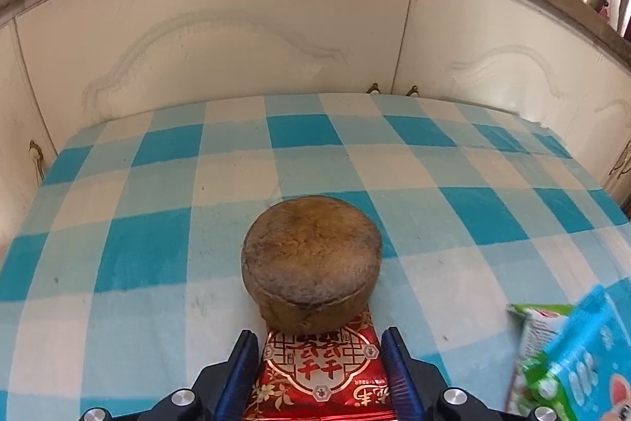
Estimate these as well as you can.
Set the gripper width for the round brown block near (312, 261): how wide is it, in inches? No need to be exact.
2 inches

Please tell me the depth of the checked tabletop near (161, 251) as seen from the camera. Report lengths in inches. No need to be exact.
Around 6 inches.

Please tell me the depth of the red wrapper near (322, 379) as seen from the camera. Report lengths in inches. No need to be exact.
Roughly 4 inches.

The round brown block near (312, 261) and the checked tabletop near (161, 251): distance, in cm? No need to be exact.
approx 10 centimeters

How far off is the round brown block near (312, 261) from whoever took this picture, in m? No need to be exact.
Looks like 0.11 meters.

